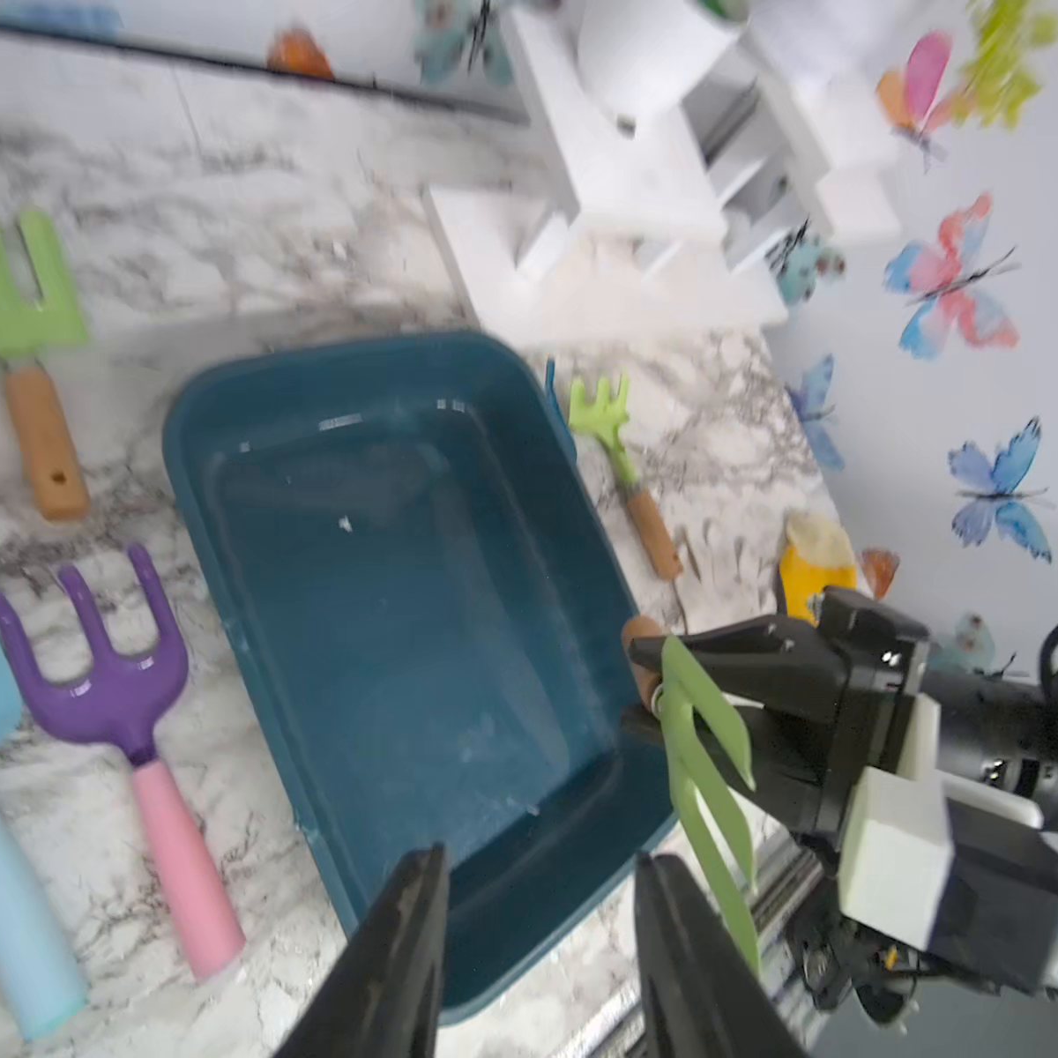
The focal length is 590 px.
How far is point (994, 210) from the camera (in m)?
0.590
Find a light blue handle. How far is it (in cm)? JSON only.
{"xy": [26, 942], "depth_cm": 26.3}
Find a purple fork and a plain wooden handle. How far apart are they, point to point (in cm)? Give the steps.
Purple fork: pixel (113, 703), depth: about 31.2 cm
Plain wooden handle: pixel (31, 394), depth: about 31.6 cm
Offset in the image plane: about 16.0 cm
Depth offset = 31.6 - 31.2 = 0.4 cm
Distance = sqrt(offset in the image plane^2 + depth offset^2) = sqrt(16.0^2 + 0.4^2) = 16.0 cm
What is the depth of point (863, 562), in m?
0.784
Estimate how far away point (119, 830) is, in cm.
30.5
